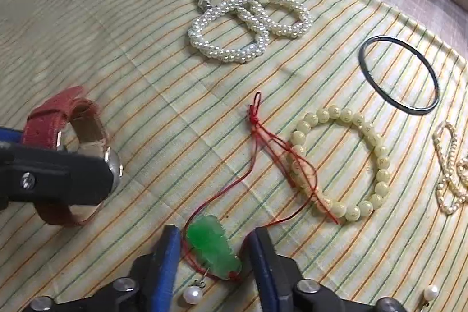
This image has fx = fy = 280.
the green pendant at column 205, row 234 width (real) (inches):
0.6
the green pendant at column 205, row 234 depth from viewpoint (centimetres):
12.0
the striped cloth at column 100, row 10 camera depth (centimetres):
19.4
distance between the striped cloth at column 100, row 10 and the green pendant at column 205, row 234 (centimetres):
19.6
